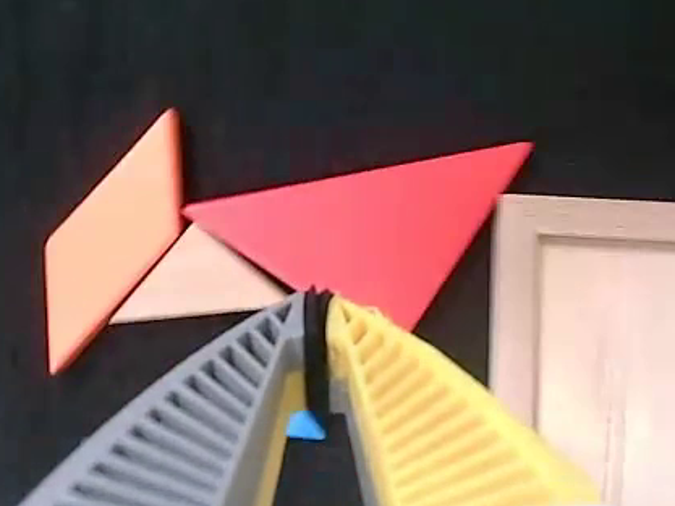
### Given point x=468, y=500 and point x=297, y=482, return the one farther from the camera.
point x=297, y=482

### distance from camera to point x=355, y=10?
20.2 centimetres

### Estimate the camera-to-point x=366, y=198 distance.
19.7 centimetres

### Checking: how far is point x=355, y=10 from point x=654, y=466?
14.5 centimetres

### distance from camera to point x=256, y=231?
19.5 centimetres

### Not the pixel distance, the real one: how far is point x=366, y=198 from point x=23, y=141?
9.5 centimetres

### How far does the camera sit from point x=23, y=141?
20.2 centimetres

